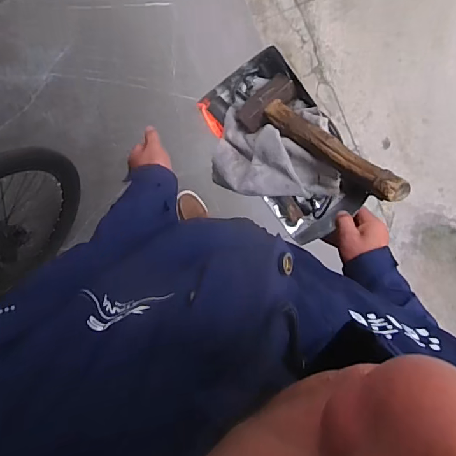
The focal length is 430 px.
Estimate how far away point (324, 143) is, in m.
0.577
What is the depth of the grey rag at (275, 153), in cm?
64.2
